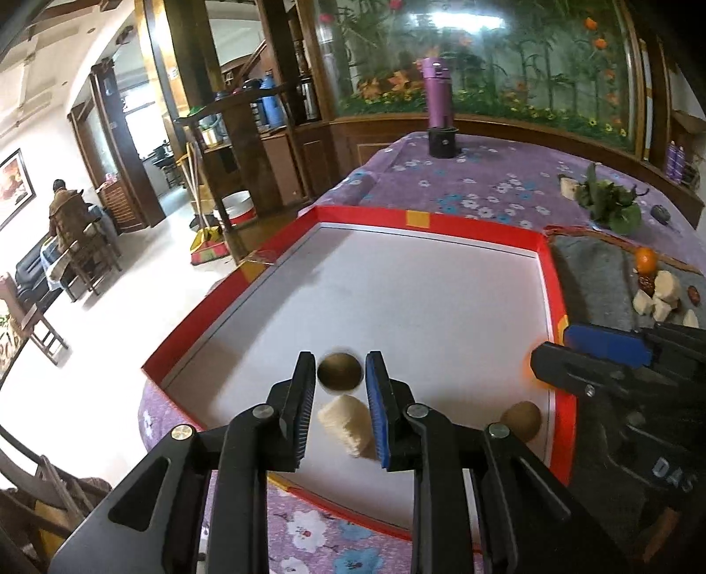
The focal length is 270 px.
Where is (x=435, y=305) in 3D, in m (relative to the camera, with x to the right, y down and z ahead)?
(0.073, 0.012, 0.198)

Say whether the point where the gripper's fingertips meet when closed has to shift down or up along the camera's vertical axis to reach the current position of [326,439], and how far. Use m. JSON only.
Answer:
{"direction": "down", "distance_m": 0.047}

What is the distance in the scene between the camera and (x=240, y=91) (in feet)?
4.602

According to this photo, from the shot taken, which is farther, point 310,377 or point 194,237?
point 194,237

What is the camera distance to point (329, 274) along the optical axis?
24.5 centimetres

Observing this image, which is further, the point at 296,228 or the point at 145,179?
the point at 145,179

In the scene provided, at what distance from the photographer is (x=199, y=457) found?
0.060 metres

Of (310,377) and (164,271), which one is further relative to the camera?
(164,271)

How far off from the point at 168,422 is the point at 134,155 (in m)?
3.864

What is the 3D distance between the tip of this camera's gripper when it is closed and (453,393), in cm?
7.3

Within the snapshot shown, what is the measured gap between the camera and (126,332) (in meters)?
1.441

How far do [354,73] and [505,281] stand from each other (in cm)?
147.3

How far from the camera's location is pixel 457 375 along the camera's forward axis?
15.0 centimetres

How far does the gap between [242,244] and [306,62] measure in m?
1.257

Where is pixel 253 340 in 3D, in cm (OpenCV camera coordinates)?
(-6.4, 3.8, 19.6)

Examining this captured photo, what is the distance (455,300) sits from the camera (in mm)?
199

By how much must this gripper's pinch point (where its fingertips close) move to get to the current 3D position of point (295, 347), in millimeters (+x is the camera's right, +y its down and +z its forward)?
(-30, 6, 56)

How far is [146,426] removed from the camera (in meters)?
0.158

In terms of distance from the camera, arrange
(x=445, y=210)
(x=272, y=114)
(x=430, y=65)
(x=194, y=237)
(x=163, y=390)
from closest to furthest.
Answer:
(x=163, y=390) < (x=445, y=210) < (x=430, y=65) < (x=272, y=114) < (x=194, y=237)

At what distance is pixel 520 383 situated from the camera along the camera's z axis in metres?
0.134

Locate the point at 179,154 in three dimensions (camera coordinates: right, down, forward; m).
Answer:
(-1.288, -1.090, 1.732)

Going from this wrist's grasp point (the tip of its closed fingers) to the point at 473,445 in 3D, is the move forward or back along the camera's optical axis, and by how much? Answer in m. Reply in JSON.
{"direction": "back", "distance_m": 0.067}

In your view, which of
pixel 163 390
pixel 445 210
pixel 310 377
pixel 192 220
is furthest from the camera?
pixel 192 220

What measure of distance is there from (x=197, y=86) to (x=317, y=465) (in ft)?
7.481

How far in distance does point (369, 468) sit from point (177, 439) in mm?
98

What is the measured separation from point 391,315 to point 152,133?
5.229 metres

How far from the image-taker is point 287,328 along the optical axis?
0.660 ft
